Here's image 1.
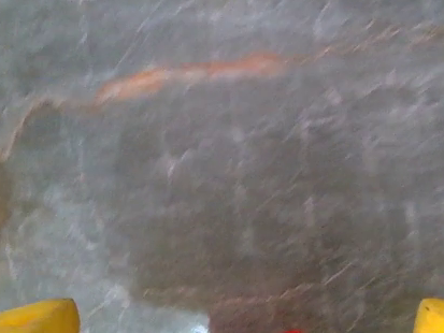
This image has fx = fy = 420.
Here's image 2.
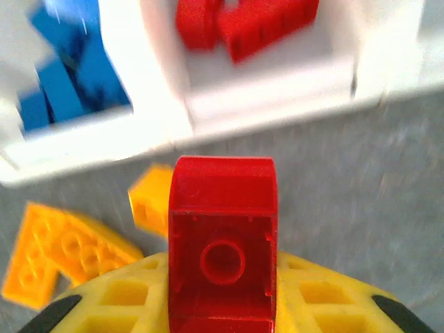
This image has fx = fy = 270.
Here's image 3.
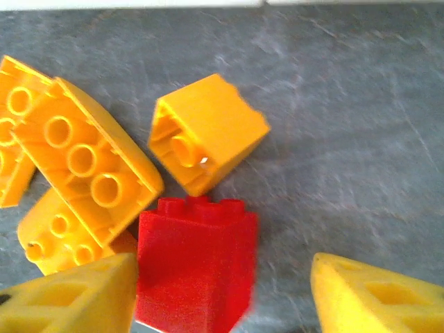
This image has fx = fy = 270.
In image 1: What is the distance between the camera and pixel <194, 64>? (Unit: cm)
Approximately 11.9 centimeters.
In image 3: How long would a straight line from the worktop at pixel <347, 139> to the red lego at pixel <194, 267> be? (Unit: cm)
They're about 7.7 centimeters apart.
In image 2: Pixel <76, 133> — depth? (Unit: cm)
It's roughly 15.8 centimeters from the lens.
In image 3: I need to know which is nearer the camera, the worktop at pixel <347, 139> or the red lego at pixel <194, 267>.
The red lego, by the look of it.
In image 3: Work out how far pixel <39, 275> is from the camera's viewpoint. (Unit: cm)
I'd estimate 13.6 centimeters.
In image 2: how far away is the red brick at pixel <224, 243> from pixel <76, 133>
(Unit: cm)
It's about 12.7 centimeters.
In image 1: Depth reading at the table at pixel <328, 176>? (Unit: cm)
Roughly 11.3 centimeters.
